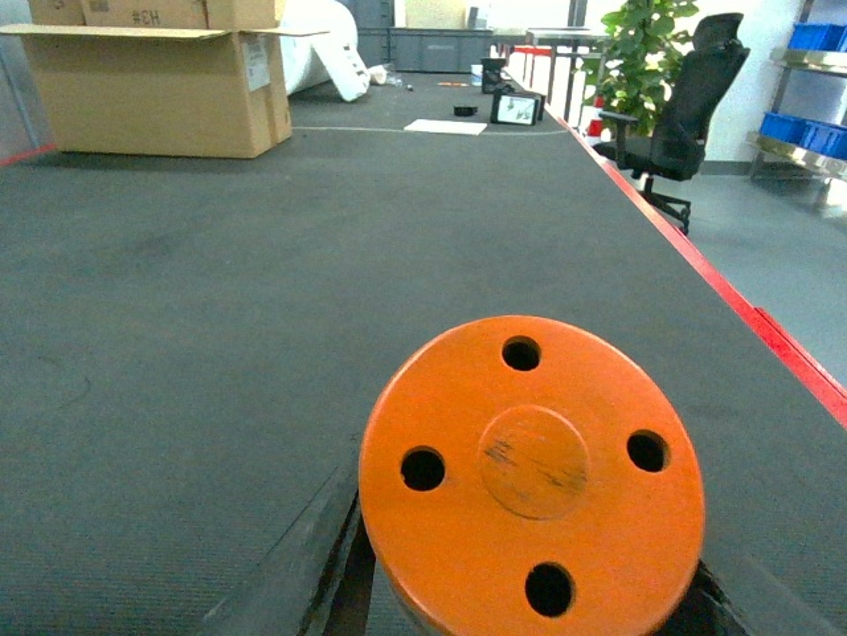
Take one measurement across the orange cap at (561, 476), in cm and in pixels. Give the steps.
Real size: about 4.4 cm
Edge pixels: (360, 476), (699, 476)
Size in pixels = 699 - 360 = 339 px
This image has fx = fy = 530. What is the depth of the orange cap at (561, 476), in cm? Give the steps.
Depth = focal length * real size / size in pixels = 530 * 4.4 / 339 = 6.9 cm
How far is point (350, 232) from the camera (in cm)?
79.4
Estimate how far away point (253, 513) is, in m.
0.350
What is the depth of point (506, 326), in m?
0.074
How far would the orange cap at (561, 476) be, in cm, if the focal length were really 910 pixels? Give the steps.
Depth = focal length * real size / size in pixels = 910 * 4.4 / 339 = 11.8 cm
